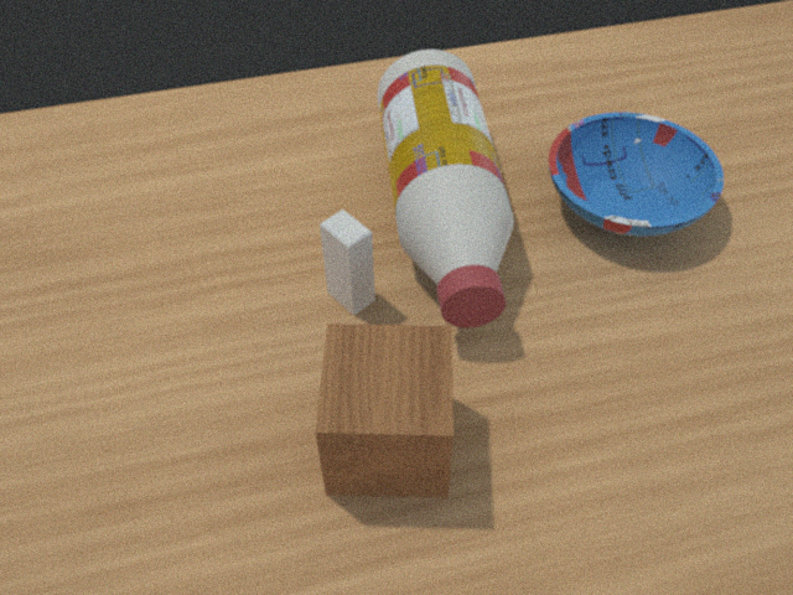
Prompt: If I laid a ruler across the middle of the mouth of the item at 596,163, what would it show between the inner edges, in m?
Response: 0.084

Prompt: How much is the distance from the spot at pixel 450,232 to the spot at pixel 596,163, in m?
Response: 0.135

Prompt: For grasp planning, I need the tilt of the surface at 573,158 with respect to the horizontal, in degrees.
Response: 49

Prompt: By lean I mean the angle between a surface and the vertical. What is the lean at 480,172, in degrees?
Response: 64

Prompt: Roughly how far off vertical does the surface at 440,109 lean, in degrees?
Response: 90

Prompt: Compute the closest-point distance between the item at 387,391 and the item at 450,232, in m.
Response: 0.027

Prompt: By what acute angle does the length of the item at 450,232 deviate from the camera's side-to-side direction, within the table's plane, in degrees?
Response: 84

